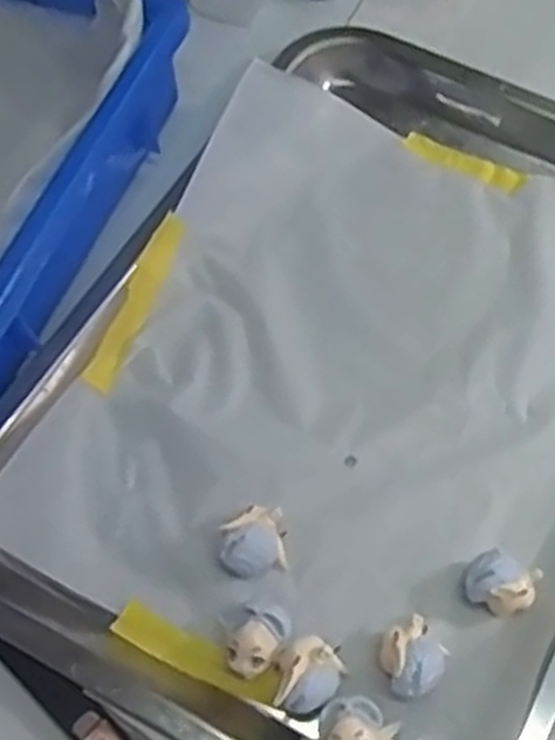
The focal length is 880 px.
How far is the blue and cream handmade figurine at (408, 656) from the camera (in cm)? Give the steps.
Endpoints: (393, 624), (430, 691)
Physical size ≈ 3.0 cm
Size in pixels = √((430 - 393)² + (691 - 624)²) = 77 px
Distance = focal length · physical size / size in pixels = 880 · 3.0 / 77 = 34.3 cm
